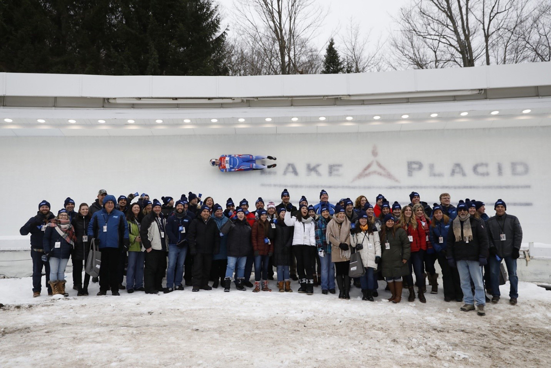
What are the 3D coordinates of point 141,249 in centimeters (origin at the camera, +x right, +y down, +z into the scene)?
(-206, 100, 645)

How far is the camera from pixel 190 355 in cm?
352

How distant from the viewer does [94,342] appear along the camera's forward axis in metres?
3.80

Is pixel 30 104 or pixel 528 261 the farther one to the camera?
pixel 30 104

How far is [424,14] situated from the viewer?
23.2m

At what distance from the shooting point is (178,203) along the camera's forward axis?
6.60 meters

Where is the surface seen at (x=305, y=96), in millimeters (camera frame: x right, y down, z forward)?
(744, -2172, 10461)

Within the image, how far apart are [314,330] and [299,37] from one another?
21.3 meters

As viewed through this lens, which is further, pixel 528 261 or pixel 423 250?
pixel 528 261

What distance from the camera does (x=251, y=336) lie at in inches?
161

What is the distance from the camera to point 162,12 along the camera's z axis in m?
21.7

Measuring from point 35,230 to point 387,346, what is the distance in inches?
205

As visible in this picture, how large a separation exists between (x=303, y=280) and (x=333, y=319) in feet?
5.37

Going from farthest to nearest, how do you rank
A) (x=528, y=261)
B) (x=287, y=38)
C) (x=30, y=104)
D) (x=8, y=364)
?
(x=287, y=38) > (x=30, y=104) > (x=528, y=261) > (x=8, y=364)

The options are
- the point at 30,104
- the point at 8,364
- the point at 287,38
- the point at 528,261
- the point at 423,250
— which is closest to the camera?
the point at 8,364

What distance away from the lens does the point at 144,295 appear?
5.98 metres

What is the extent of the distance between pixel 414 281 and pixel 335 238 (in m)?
2.24

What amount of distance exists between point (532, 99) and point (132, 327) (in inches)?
404

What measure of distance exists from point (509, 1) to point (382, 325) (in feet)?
74.5

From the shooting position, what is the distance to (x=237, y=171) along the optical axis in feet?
37.2

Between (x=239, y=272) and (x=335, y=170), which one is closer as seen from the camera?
(x=239, y=272)

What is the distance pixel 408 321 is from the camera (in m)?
4.83

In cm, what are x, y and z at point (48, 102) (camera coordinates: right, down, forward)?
(-568, -205, 1056)
